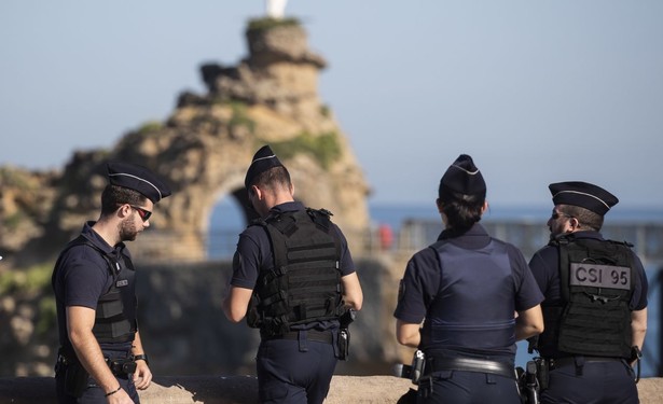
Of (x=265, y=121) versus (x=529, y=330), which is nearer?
(x=529, y=330)

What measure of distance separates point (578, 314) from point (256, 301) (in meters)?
1.78

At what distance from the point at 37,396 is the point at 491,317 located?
3179mm

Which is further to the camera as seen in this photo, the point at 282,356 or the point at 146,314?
the point at 146,314

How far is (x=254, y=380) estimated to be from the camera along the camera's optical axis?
44.9 ft

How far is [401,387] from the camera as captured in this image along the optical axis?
1429 centimetres

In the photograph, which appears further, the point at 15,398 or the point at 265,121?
the point at 265,121

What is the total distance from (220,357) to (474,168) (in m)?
60.0

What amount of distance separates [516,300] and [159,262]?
60.4 meters

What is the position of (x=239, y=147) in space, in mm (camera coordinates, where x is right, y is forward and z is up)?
(-3134, 76875, 1880)

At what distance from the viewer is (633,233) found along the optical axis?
63156mm

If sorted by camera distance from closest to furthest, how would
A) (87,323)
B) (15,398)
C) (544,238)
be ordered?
(87,323)
(15,398)
(544,238)

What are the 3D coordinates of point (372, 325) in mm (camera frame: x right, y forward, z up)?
(1246, 68375, -3771)

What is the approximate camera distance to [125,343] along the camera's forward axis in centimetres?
1120

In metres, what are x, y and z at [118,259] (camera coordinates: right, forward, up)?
(-1.05, 11.02, -0.28)

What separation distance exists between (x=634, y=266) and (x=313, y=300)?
6.32 ft

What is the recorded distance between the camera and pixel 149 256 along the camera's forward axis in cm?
7312

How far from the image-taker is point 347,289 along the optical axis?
1230cm

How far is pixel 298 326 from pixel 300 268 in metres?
0.33

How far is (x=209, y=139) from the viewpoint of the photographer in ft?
252

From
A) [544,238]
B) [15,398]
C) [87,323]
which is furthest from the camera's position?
[544,238]

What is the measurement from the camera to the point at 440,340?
1118 cm

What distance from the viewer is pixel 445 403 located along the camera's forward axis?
1097 centimetres
